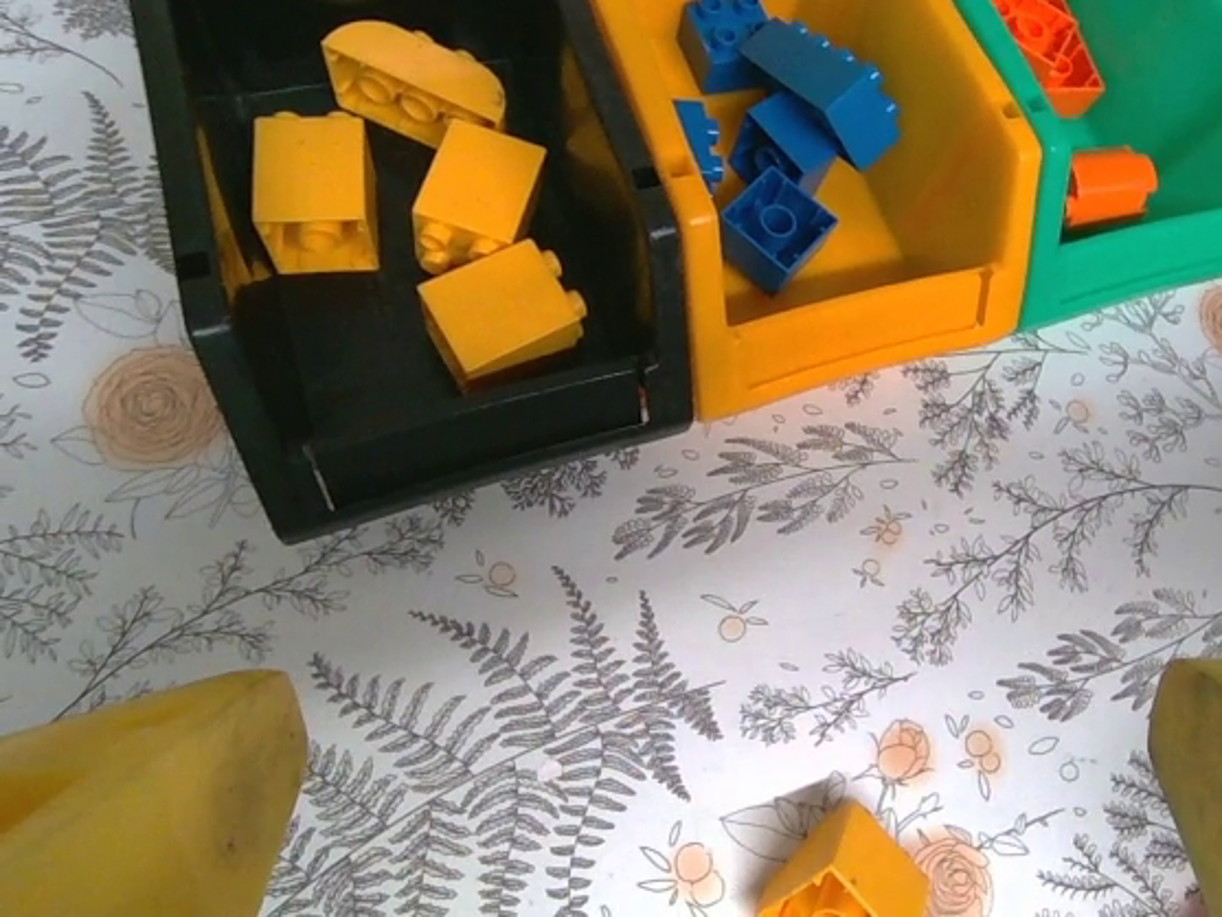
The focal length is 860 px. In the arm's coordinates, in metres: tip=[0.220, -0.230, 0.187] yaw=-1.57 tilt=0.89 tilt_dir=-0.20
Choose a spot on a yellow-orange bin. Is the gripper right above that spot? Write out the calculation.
Yellow-orange bin: at (880, 314)
Spot straight below the gripper: (584, 746)
Offset right in the picture ≈ 0.083 m
Offset up in the picture ≈ 0.126 m
Picture right, in the arm's axes = (cos(yaw), sin(yaw)) = (cos(-1.57), sin(-1.57)) = (0.001, -1.000)
Picture up, in the arm's axes = (-sin(yaw), cos(yaw)) = (1.000, 0.001)
Move = offset right × picture right + offset up × picture up = 0.083 × (0.001, -1.000) + 0.126 × (1.000, 0.001) = (0.126, -0.083) m
Goal = tip + move = (0.220, -0.230) + (0.126, -0.083) = (0.346, -0.313) m
Length of the move = √(0.126² + (-0.083)²) = 0.151 m
Lined up (within 0.02 m)? 0.151 ≥ 0.02, so no
